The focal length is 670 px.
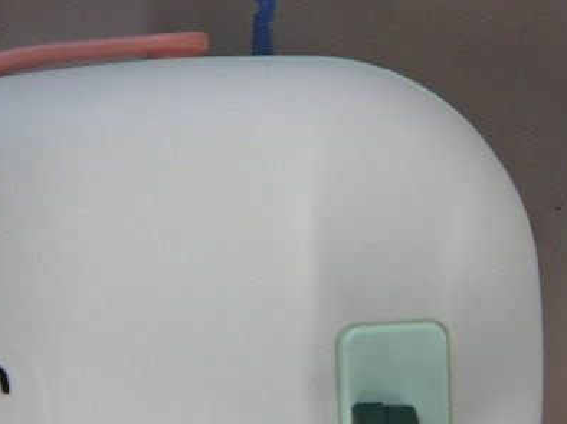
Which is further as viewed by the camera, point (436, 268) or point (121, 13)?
point (121, 13)

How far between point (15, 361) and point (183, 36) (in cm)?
9.4

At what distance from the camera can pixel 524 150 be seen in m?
0.320

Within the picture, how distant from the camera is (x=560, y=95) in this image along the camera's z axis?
0.313 meters

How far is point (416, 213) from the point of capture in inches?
5.90

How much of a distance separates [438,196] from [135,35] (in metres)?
0.223

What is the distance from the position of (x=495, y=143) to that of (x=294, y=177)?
0.201m

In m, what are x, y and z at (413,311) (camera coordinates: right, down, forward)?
(0.030, 0.023, 0.151)

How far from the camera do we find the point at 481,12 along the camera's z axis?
309mm

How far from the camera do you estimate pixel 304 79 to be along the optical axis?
15.6cm

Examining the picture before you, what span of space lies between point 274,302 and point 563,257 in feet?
0.746

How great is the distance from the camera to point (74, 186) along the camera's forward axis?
155 millimetres

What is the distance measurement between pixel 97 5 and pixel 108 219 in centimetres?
20.7

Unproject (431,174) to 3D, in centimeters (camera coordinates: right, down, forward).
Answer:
(3.4, -0.9, 15.1)

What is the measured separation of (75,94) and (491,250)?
4.14 inches

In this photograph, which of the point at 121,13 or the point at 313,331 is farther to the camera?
the point at 121,13

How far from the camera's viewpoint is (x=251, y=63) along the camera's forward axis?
16.5 centimetres

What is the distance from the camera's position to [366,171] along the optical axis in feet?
0.490

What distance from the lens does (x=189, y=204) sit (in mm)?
153

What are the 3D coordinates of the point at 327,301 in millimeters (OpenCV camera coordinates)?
(10, 20, 152)
